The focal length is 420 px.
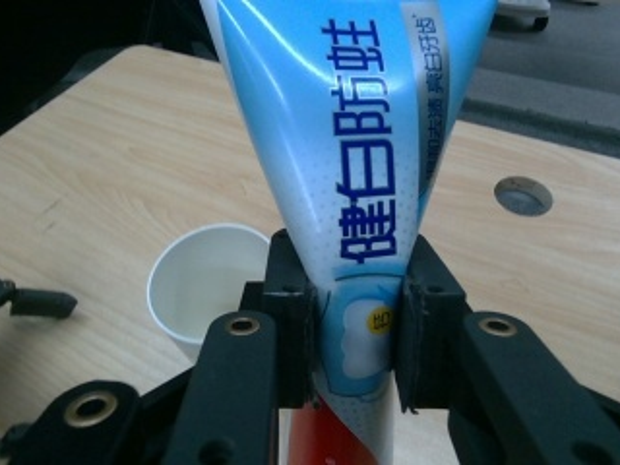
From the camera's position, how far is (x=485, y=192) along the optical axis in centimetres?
38.5

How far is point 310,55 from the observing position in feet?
0.231

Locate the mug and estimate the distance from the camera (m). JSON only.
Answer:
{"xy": [200, 281], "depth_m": 0.265}

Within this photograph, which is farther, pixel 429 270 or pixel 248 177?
pixel 248 177

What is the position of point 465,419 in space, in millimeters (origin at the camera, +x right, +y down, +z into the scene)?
(27, 32, 71)

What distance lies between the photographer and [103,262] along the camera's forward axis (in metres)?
0.360

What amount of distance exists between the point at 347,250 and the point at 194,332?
213mm

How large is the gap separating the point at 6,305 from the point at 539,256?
0.432 metres

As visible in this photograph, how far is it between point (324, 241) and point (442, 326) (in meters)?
0.026

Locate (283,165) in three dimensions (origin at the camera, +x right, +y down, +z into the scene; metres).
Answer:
(-0.005, -0.012, 0.075)

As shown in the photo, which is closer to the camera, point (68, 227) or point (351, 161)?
point (351, 161)

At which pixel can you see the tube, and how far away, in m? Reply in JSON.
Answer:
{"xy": [353, 146], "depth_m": 0.073}

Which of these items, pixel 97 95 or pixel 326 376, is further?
pixel 97 95

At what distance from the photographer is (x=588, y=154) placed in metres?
0.410

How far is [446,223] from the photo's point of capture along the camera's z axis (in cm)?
36.5

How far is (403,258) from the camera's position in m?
0.081

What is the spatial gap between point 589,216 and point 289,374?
0.375 m

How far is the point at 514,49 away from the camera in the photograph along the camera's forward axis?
1634 mm

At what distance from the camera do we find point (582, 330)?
11.70 inches
